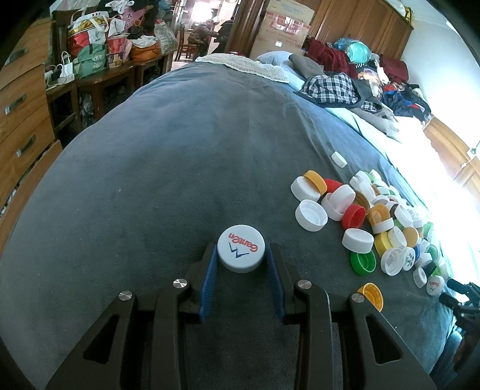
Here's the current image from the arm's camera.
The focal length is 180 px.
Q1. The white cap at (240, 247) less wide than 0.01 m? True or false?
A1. False.

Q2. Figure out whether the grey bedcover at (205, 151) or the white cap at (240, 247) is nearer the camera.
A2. white cap

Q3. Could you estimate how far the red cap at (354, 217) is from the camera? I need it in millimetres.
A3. 158

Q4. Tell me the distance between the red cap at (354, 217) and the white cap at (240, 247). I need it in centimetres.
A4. 12.3

